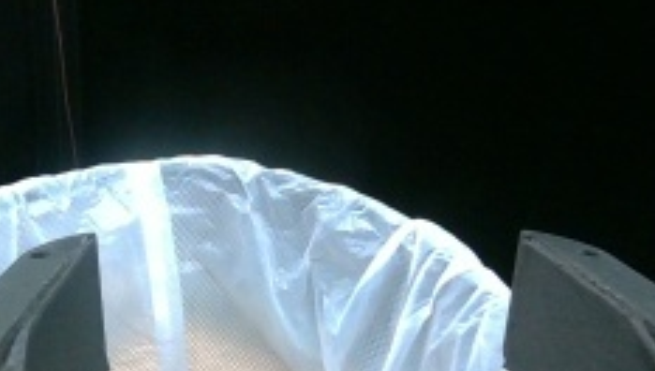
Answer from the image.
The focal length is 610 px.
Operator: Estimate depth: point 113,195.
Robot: 287 millimetres.
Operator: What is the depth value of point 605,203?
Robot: 1068 millimetres.
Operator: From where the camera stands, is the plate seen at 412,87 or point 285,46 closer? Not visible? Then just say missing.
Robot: missing
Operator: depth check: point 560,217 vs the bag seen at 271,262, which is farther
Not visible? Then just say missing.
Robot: Point 560,217.
